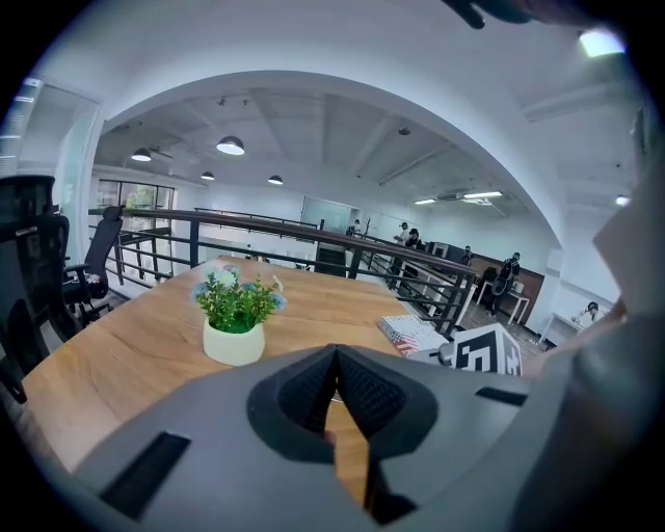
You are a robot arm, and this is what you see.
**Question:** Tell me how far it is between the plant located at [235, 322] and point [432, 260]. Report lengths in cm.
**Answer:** 133.2 centimetres.

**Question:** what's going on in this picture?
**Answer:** a gripper is held over a wooden table with a white pot of greenery and flowers on it, in a bright open office with dark railings, office chairs and people in the background.

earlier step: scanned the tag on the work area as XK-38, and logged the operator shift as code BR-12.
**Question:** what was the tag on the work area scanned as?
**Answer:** the work area tag was scanned as XK-38.

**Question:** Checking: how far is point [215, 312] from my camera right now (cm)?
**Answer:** 23.5 centimetres.

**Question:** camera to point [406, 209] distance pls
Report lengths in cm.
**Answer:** 535.1 centimetres.

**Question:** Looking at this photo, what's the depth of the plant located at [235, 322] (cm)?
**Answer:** 25.8 centimetres.

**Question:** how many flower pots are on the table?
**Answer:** there is one flower pot on the table.

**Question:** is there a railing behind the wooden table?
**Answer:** yes, a dark railing runs behind the table.

